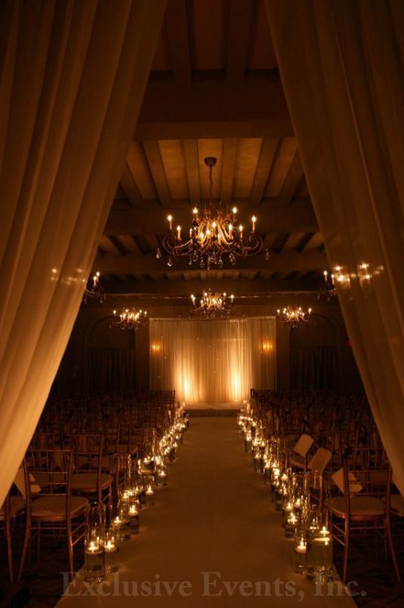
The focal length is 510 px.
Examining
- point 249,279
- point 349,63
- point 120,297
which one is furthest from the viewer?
point 120,297

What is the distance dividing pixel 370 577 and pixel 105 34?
4.23 meters

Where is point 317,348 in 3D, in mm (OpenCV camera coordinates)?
(4415, 1718, 19604)

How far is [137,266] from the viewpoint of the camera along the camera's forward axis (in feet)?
38.2

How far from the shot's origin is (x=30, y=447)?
5.94 metres

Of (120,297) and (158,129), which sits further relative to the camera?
(120,297)

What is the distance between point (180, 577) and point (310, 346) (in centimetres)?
1638

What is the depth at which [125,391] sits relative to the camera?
19.2 metres

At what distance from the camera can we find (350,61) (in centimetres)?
206

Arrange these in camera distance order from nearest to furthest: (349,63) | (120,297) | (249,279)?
(349,63), (249,279), (120,297)

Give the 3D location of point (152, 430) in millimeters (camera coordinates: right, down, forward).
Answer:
(-744, 1901, 7707)

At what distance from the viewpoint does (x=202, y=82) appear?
13.6ft

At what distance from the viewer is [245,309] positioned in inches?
766

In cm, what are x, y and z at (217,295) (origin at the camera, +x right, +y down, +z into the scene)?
(36, -19, 1184)

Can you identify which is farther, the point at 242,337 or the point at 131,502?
the point at 242,337

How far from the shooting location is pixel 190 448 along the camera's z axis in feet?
33.2

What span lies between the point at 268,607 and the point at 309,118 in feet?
10.2

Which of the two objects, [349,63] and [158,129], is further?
[158,129]

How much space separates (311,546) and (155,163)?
4429 mm

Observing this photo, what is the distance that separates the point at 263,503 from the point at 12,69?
5.33m

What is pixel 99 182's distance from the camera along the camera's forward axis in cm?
224

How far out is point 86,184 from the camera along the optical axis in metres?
2.20

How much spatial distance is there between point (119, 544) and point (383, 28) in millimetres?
4317
